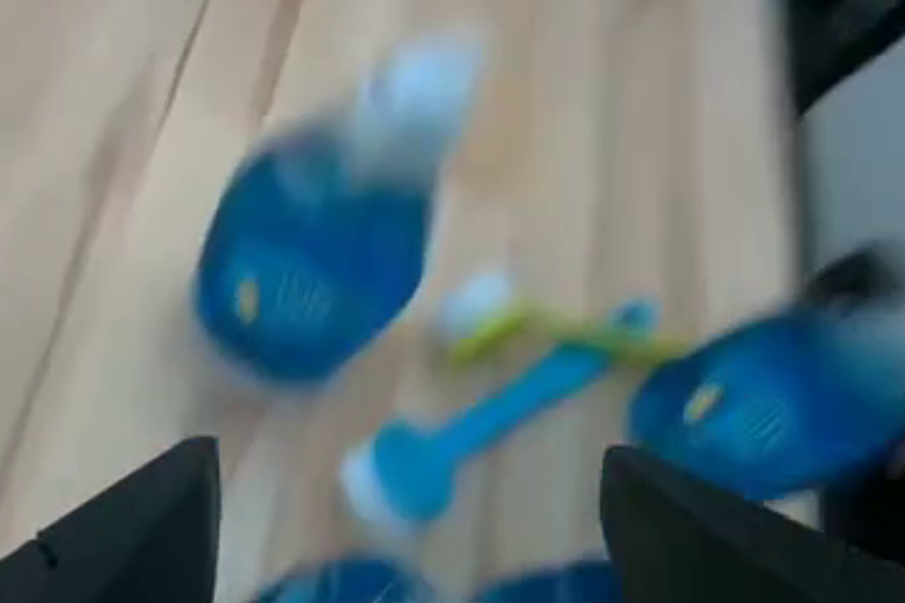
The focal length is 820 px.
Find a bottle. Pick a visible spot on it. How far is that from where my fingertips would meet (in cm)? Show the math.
Where the fingertips would meet: at (423, 475), depth ≈ 11.0 cm
Bottle: at (308, 273), depth ≈ 28.0 cm
Ahead = object depth - fingertip depth = 28.0 - 11.0 = 17.0 cm
Right of the fingertips ≈ -2.3 cm
Down from the fingertips ≈ -3.9 cm
Total distance = √(ahead² + right² + down²) = √(17.0² + (-2.3)² + (-3.9)²) = 17.6 cm
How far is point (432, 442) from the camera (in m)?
0.349
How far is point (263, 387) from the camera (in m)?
0.349
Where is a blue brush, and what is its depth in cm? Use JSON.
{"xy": [399, 470], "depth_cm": 32.9}
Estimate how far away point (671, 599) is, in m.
0.087
